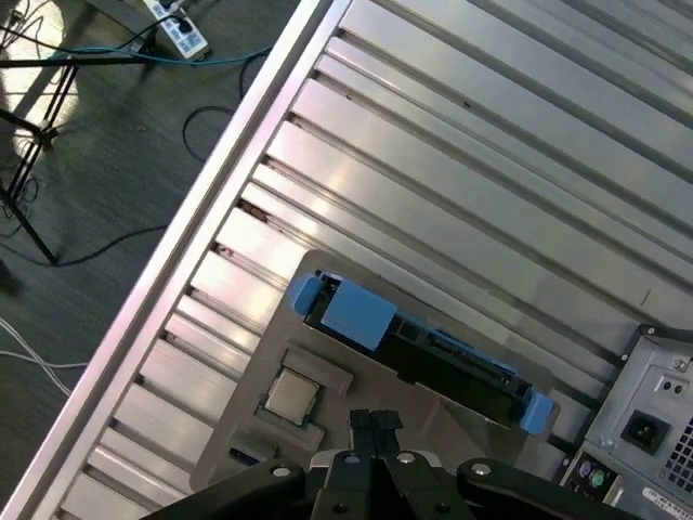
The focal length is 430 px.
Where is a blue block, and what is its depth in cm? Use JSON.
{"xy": [357, 314], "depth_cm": 18.0}
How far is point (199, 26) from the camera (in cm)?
119.5
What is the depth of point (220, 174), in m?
0.342
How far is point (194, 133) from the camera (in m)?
1.184
